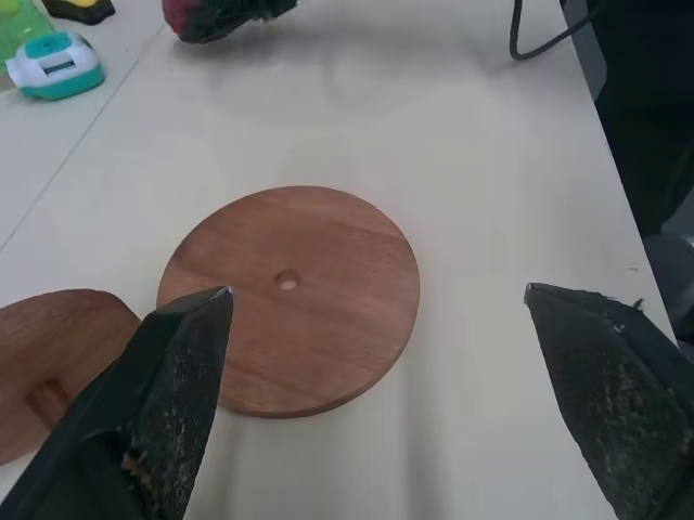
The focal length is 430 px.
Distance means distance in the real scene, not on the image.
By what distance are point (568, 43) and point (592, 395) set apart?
405 millimetres

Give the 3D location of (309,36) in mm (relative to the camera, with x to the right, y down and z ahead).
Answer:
(-35, -219, 411)

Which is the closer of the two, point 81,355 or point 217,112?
point 81,355

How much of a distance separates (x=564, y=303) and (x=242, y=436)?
0.163 metres

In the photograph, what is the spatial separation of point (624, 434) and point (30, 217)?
35.2 centimetres

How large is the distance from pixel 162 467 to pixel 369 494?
0.145 m

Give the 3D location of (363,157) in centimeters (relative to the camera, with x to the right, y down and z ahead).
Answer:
(1.3, -7.5, 30.5)

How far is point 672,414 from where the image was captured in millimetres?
58

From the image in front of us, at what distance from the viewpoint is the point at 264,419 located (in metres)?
0.202

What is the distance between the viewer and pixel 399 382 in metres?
0.210

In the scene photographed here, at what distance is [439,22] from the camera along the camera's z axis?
1.345 ft

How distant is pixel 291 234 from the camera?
24.7cm

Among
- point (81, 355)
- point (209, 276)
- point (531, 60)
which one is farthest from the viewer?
point (531, 60)

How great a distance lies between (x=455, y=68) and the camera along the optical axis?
0.365 m

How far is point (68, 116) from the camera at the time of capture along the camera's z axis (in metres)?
0.362

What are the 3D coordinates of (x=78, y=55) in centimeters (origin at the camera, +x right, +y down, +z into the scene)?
(-22.6, -17.6, 35.8)

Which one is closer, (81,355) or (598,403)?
(598,403)

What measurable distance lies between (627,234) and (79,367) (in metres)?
0.299

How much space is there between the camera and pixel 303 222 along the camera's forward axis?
0.252m

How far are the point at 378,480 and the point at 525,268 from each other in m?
0.140

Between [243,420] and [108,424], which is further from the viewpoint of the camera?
[243,420]

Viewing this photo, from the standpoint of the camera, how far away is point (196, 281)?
0.232 m

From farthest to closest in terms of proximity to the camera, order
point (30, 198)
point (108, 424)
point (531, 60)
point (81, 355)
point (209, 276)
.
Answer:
point (531, 60) > point (30, 198) > point (209, 276) > point (81, 355) > point (108, 424)
